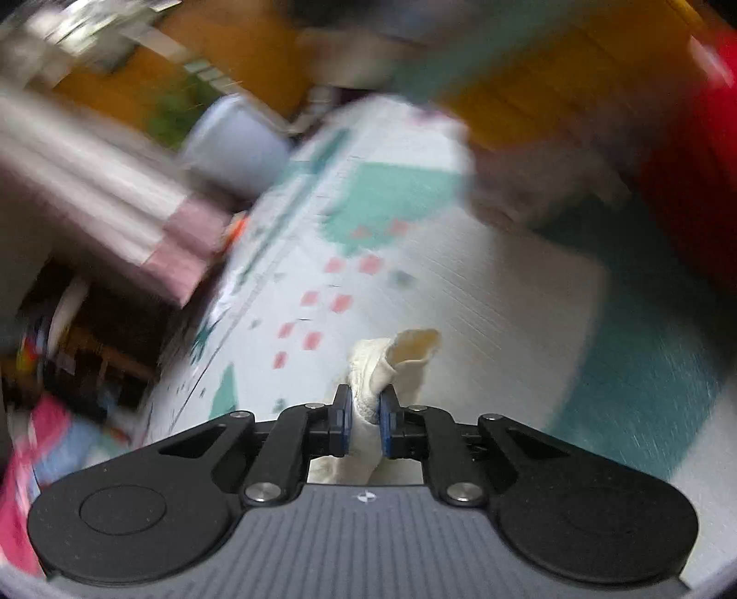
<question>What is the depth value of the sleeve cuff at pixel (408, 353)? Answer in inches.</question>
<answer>approx. 5.7 in</answer>
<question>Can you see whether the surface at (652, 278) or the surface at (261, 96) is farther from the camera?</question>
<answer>the surface at (261, 96)</answer>
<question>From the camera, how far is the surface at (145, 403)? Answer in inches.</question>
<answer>approx. 45.9 in</answer>
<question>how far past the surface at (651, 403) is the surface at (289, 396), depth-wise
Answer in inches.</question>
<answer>approx. 8.7 in</answer>
